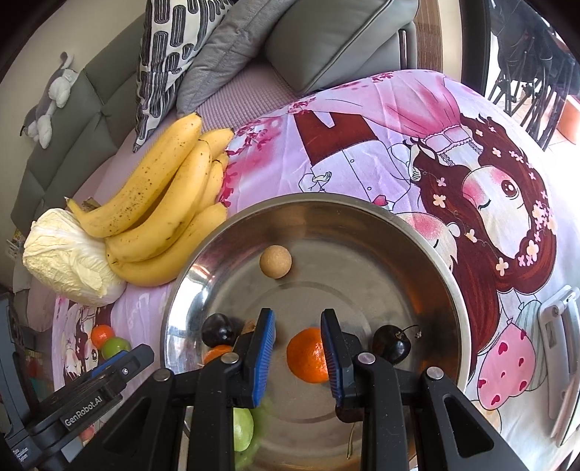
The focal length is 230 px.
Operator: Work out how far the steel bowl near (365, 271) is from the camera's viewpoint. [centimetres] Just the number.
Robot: 16.5
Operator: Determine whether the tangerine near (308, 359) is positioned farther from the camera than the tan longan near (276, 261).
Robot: No
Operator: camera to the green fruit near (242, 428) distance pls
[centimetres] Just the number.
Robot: 11.9
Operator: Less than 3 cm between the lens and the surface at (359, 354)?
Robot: No
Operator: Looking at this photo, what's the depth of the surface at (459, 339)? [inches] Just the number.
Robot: 3.8
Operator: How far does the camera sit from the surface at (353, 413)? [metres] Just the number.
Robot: 0.108
